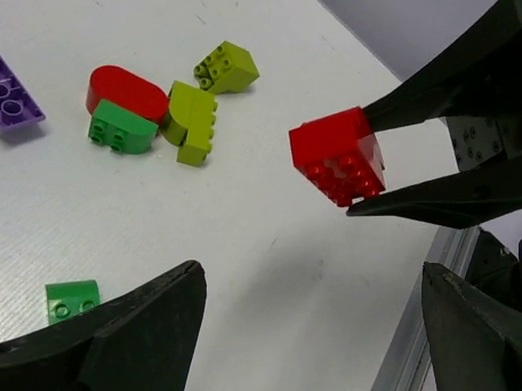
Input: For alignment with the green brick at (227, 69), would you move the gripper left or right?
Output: Left.
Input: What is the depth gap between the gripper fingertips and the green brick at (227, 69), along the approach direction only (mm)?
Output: About 306mm.
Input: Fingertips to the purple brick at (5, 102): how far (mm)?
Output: About 310mm.
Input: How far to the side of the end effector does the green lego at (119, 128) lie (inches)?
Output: 6.4in left.
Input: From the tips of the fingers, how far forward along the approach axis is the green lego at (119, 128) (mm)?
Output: About 200mm.
